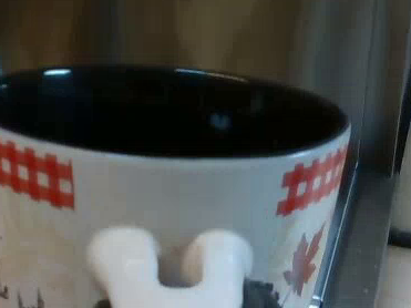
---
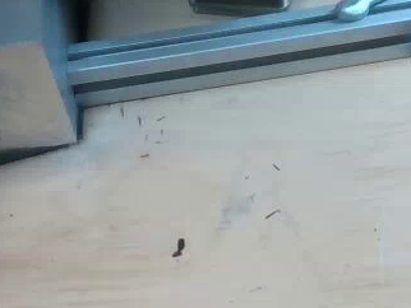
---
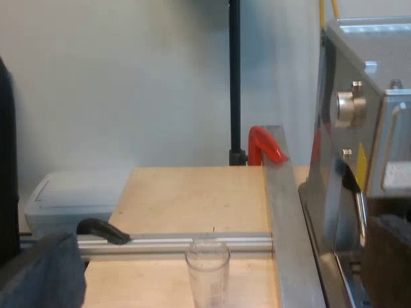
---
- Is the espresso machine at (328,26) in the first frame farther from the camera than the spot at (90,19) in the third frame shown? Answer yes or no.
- No
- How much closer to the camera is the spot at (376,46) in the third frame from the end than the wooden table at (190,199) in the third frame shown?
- 0.375 metres
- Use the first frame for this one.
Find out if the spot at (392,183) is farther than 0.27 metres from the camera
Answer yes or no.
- Yes
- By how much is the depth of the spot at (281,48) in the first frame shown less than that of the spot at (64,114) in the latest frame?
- 0.763 metres
